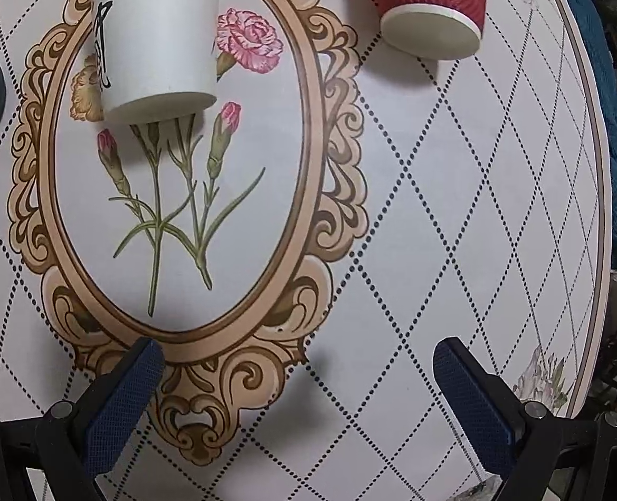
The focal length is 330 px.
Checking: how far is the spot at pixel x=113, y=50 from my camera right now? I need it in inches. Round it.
It's roughly 4 inches from the lens.
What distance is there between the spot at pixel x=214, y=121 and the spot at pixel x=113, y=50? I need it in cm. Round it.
Around 7 centimetres, point to point.
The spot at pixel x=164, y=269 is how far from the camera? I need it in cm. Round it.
That's 16 centimetres.
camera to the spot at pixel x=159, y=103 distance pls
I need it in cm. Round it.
Estimated at 12 centimetres.
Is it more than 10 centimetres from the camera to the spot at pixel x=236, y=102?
yes
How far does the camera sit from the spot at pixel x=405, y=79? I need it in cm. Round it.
Close to 18 centimetres.
